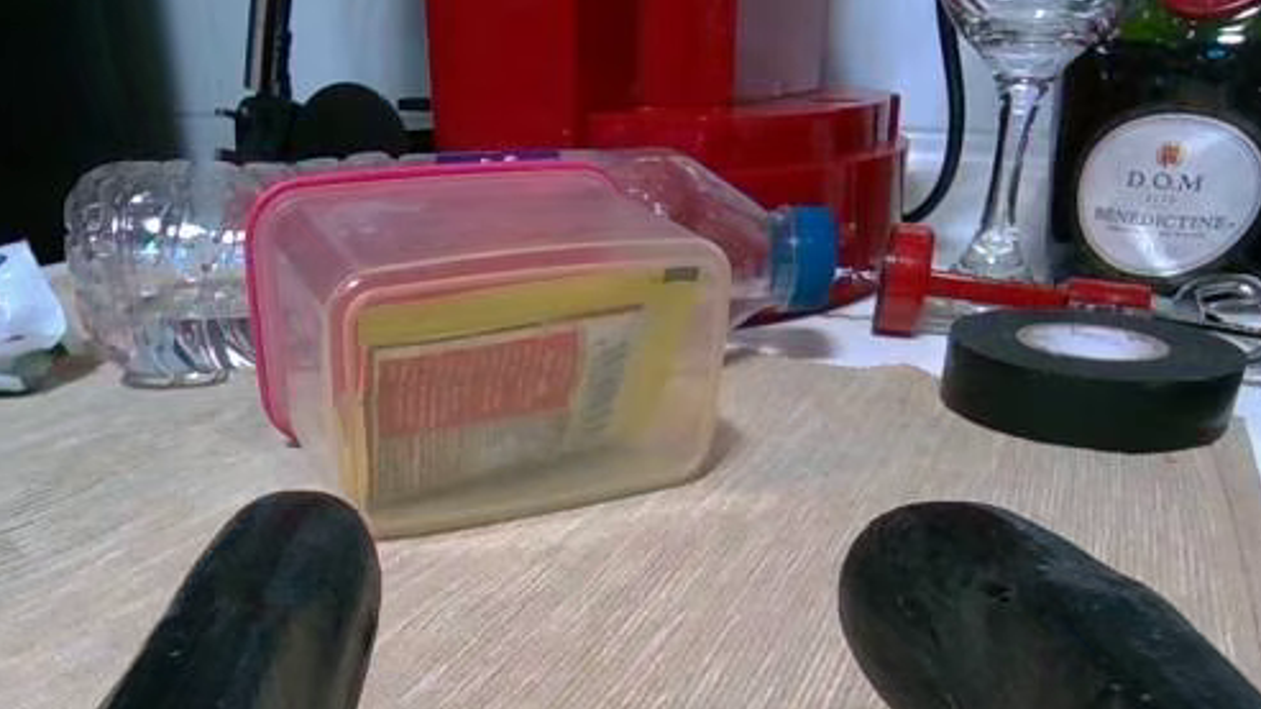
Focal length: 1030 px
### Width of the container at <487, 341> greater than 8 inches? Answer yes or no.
no

